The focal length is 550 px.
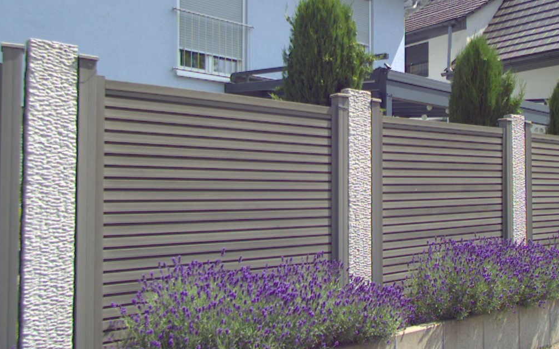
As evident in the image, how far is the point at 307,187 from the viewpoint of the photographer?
13.4 feet

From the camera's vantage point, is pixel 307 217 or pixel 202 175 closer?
pixel 202 175

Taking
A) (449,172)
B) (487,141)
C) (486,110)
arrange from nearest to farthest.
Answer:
(449,172) → (487,141) → (486,110)

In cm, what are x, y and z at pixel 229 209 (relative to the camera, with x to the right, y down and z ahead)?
(-33, 23, 372)

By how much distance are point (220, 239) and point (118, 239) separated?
68 cm

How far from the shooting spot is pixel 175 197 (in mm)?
3494

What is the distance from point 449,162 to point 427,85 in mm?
2201

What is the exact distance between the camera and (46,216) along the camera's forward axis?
306cm

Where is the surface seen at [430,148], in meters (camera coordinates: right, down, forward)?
(1.37, -0.23, 4.90)

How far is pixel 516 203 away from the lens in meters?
5.61

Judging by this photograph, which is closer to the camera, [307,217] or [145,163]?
[145,163]

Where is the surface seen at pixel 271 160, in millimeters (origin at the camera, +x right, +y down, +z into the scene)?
(-52, -95, 3930)

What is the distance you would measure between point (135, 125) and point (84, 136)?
0.32 m

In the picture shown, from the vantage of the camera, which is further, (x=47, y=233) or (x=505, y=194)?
(x=505, y=194)

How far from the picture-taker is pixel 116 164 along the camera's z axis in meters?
3.32

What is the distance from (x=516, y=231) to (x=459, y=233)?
899mm

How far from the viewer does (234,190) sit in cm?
377

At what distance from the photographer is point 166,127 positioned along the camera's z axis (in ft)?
11.4

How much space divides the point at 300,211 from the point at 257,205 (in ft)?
1.29

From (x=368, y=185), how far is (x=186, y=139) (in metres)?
1.58

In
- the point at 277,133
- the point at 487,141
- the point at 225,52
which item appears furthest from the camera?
the point at 225,52

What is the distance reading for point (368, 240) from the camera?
438 cm

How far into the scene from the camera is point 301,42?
176 inches
